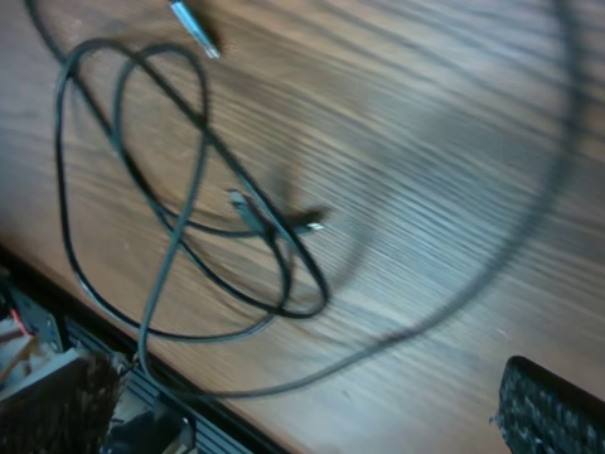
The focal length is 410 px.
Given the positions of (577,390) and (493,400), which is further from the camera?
(493,400)

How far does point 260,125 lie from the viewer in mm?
208

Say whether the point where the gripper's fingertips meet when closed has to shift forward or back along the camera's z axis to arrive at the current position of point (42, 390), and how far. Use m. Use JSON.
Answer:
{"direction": "back", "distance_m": 0.022}

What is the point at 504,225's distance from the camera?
0.17 m

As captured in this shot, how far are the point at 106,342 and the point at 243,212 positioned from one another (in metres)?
0.26

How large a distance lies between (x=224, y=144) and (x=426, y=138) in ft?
0.36

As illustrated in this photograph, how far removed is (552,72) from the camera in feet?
0.44

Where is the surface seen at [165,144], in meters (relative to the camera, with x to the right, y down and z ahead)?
(-0.083, -0.051, 0.252)

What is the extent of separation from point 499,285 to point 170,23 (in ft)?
0.67

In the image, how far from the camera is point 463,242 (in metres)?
0.18

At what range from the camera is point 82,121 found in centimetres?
28.5

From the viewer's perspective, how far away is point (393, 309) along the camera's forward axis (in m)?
0.22

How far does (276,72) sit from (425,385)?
18.7 centimetres

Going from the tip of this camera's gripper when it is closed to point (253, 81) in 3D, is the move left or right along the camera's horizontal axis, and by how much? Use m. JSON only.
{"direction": "left", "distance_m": 0.026}

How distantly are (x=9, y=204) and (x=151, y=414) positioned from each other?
250mm

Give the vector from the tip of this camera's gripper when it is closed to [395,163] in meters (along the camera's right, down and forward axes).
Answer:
(0.039, -0.063, 0.085)

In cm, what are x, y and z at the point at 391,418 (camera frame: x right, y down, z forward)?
(5.8, 12.3, 26.3)

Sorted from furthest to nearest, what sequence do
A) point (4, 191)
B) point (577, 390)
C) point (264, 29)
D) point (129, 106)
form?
point (4, 191) → point (129, 106) → point (264, 29) → point (577, 390)

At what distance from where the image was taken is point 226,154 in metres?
0.23

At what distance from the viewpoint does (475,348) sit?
203 mm

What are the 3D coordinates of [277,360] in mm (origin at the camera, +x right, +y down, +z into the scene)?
(-18, 96, 297)

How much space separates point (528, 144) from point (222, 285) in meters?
0.21

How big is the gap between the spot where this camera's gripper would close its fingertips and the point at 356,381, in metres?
0.18

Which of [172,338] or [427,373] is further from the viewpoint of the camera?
[172,338]

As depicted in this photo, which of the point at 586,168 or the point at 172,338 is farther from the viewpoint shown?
the point at 172,338

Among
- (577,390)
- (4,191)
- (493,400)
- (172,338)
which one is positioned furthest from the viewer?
(4,191)

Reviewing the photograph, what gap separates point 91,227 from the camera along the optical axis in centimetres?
34.7
